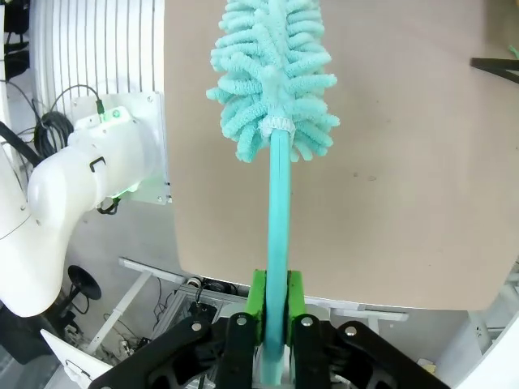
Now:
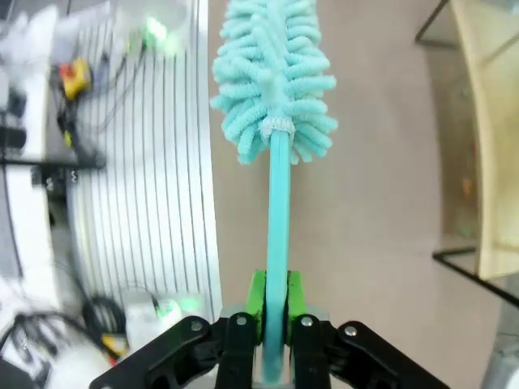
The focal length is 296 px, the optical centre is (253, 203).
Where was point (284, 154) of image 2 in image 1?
moved
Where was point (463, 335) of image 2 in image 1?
[473, 182]
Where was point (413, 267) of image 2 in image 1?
[402, 52]
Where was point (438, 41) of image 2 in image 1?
out of view
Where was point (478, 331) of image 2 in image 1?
[494, 185]
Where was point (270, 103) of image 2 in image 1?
moved
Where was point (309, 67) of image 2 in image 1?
moved
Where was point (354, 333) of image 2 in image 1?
on the gripper
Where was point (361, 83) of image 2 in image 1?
out of view
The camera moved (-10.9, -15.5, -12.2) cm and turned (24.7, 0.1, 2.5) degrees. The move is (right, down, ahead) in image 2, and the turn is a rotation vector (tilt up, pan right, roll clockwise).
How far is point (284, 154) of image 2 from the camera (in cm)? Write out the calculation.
Same point in image 1: it moved, so can't triangulate
Depth by eye ≈ 14.5 cm
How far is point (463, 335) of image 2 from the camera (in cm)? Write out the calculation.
Same point in image 1: (473, 182)
Lens distortion: too large to triangulate
Depth by eye ≈ 41.5 cm
